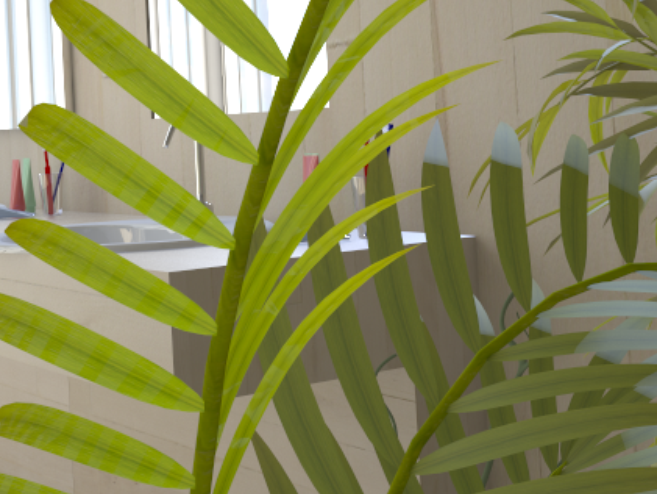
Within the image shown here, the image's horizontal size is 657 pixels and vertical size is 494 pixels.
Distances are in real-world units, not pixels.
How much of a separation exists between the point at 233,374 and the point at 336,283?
0.14 metres

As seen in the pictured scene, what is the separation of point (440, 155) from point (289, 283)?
0.20 metres

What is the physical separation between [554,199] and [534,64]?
0.19m

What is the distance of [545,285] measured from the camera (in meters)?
2.01

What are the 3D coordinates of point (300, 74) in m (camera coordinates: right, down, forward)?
(-0.01, -0.05, 0.42)

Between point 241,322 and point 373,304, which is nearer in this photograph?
point 241,322

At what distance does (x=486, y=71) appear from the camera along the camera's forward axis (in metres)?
2.06

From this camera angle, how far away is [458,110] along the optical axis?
212cm

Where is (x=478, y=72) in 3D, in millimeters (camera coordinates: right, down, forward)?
(225, -261, 2077)

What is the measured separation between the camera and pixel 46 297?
2143 millimetres

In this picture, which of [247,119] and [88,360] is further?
[247,119]

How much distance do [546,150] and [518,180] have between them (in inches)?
51.9

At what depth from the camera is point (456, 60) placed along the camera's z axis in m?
2.11

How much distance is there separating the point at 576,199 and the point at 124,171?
1.11 feet

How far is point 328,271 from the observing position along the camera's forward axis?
2.08 feet

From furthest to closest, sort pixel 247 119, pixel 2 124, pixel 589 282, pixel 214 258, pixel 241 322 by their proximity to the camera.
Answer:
1. pixel 2 124
2. pixel 247 119
3. pixel 214 258
4. pixel 589 282
5. pixel 241 322

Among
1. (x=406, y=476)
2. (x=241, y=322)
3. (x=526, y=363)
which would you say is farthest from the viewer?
(x=526, y=363)

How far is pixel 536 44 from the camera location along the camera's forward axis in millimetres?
1971

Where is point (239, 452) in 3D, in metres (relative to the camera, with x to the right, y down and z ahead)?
(-0.03, 0.07, 0.51)

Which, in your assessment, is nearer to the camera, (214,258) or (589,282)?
(589,282)

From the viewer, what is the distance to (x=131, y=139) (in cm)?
301

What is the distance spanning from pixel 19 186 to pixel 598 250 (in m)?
1.67

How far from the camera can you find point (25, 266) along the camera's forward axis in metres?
2.20
